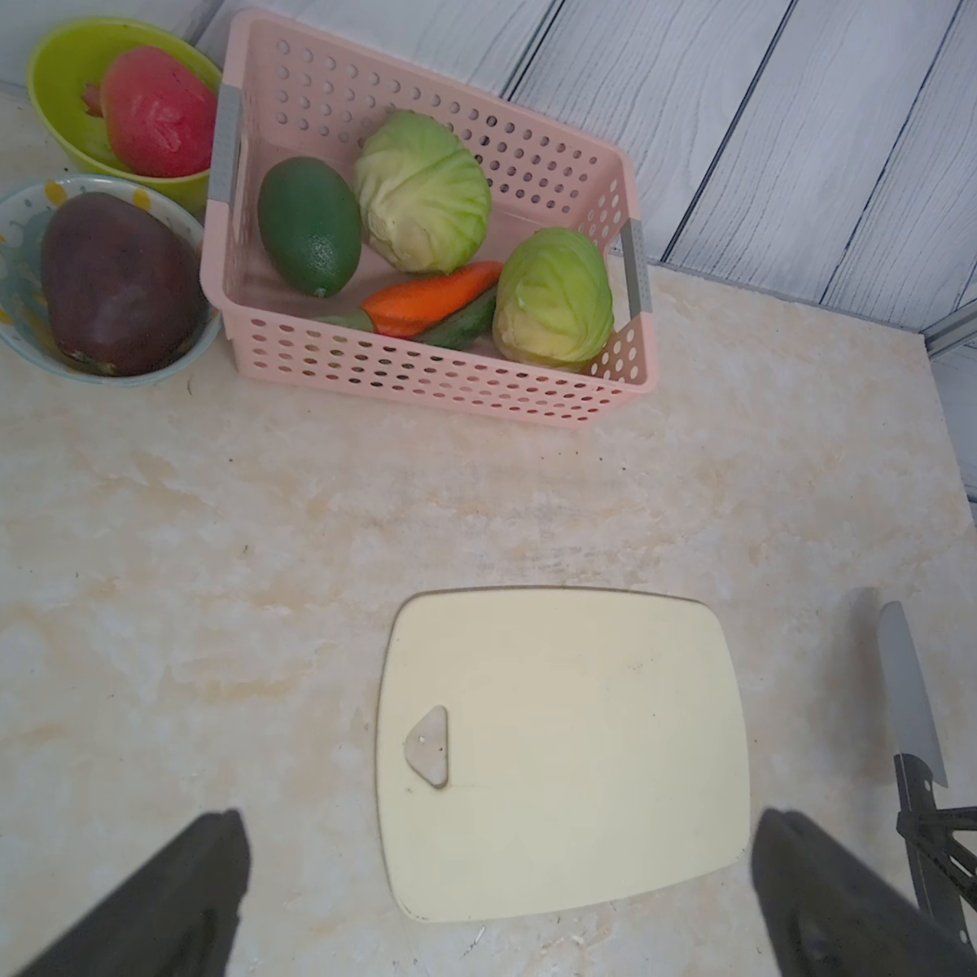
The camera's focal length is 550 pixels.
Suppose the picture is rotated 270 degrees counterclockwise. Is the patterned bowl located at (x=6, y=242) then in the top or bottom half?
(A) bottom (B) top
(B)
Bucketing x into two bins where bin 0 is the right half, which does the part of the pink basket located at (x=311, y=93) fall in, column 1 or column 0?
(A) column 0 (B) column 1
(B)
